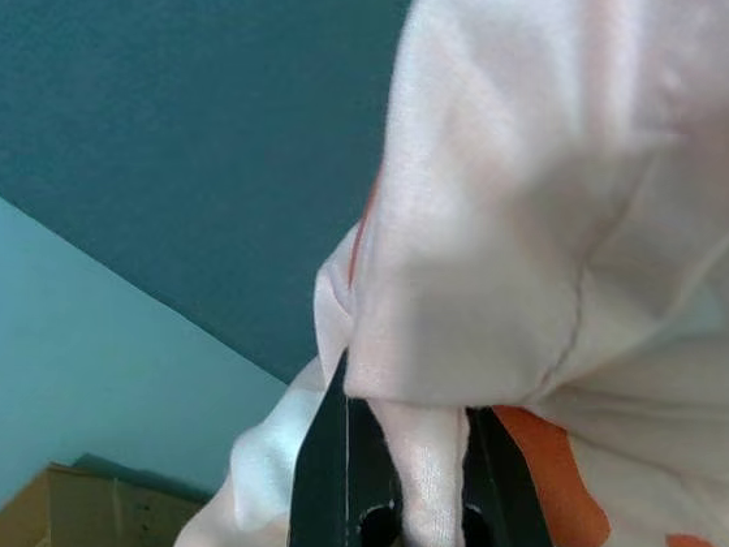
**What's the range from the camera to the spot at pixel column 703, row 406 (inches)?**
The camera is 3.9 inches from the spot at pixel column 703, row 406.

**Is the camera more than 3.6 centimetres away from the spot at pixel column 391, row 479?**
Yes.

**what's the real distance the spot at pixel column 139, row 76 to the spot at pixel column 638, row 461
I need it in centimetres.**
roughly 41.3 centimetres

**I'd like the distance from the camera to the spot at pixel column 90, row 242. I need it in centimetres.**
It's roughly 45.3 centimetres from the lens.

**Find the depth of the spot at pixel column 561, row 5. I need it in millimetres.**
62 millimetres from the camera.

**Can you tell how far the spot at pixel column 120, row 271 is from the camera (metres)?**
About 0.479 metres from the camera.

